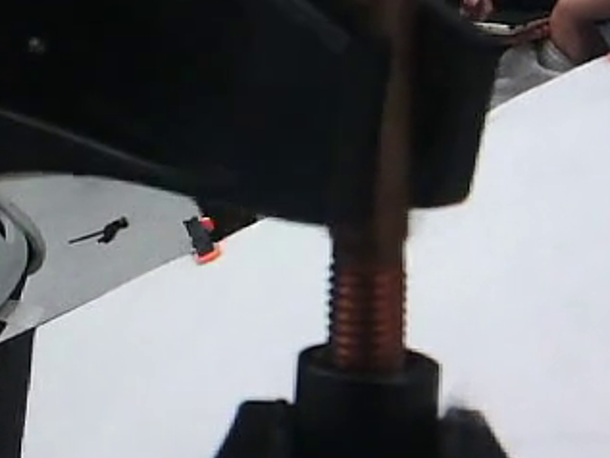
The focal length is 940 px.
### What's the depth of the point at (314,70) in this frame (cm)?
9.9

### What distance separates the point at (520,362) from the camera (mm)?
444

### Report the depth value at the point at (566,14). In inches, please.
35.6

